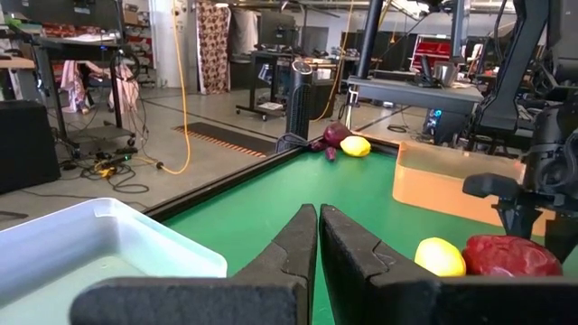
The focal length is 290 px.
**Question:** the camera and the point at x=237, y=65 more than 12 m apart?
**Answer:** No.

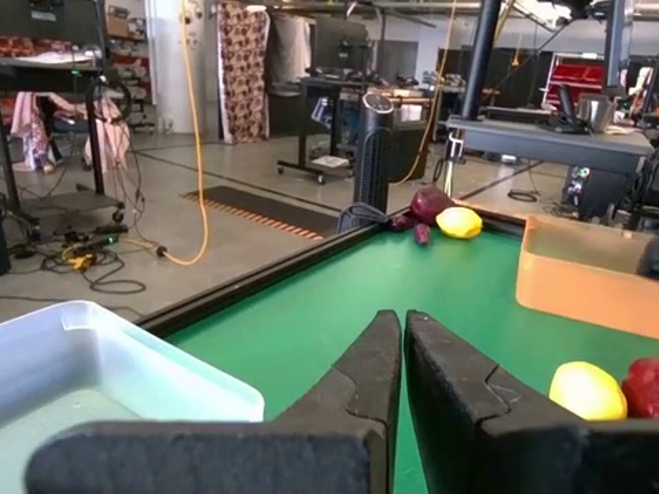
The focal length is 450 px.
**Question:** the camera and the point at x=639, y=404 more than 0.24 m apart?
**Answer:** Yes.

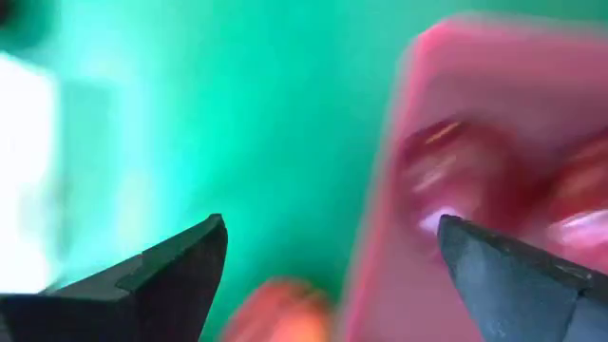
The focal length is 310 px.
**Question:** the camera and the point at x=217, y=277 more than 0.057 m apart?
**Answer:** Yes.

